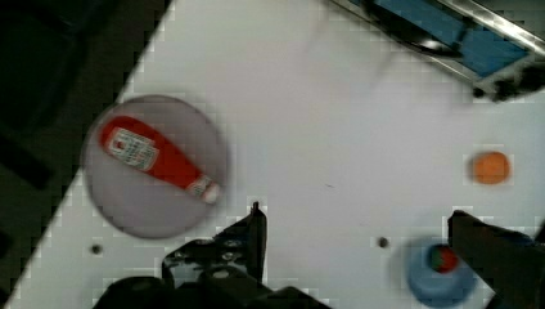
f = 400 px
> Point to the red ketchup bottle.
(158, 159)
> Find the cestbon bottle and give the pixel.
Not in frame
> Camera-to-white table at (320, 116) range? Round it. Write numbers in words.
Sixty-five centimetres
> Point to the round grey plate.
(122, 205)
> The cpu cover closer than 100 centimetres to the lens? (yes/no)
Not visible
